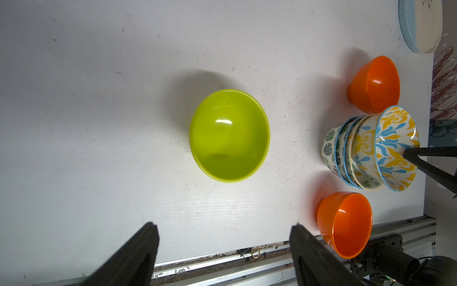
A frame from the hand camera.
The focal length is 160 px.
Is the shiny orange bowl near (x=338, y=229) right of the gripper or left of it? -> right
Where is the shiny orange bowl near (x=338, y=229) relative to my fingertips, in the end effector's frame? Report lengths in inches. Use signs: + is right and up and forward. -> (9.2, -8.6, 6.1)
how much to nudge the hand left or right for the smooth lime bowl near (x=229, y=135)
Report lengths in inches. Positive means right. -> 0.2
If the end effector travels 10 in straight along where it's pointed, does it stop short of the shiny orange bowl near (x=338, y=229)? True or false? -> false
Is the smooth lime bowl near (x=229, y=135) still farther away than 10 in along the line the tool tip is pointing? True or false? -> false
